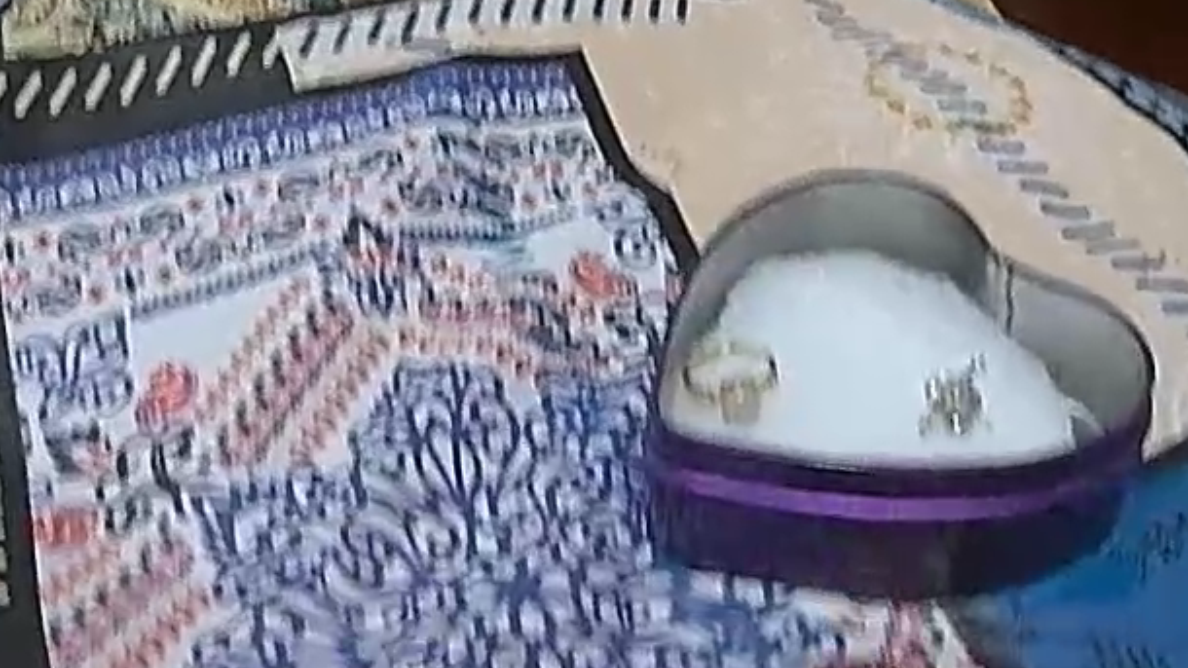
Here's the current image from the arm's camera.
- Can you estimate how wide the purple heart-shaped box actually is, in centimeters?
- 9.5 cm.
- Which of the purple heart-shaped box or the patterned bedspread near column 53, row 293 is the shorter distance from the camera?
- The purple heart-shaped box.
